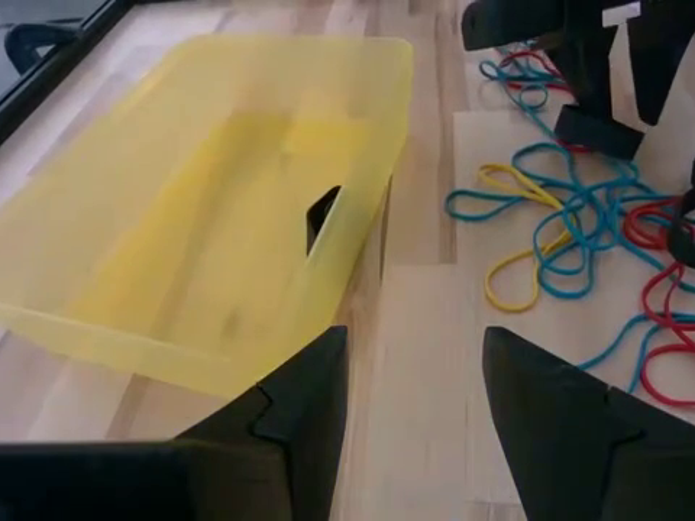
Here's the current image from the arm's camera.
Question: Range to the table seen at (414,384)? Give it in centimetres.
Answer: Approx. 23.0 cm.

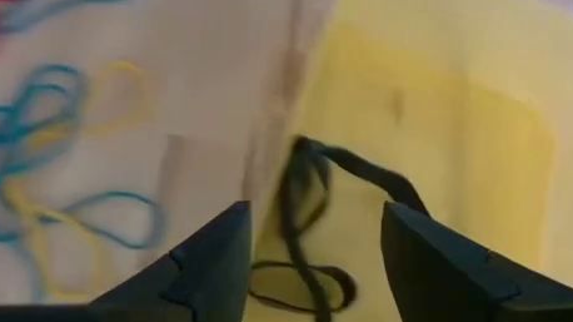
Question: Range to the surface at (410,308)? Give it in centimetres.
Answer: Approx. 9.1 cm.

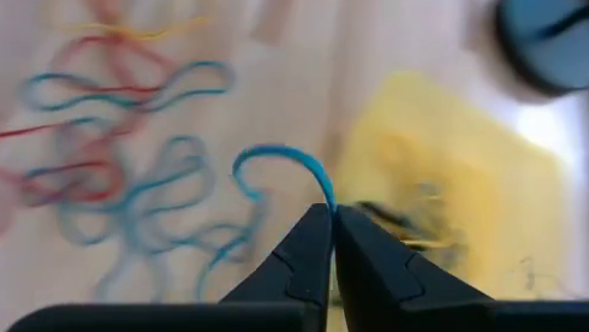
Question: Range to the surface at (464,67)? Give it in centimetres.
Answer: Approx. 42.1 cm.

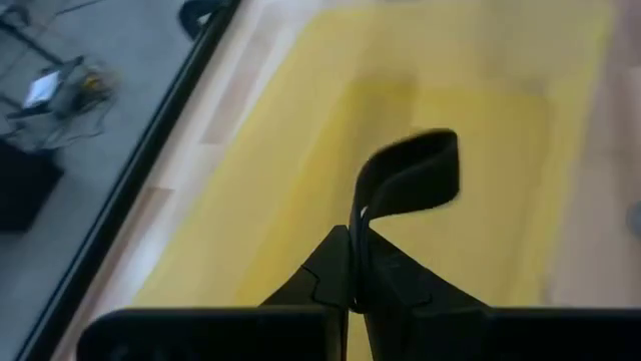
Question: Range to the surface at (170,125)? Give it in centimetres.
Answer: Approx. 37.3 cm.

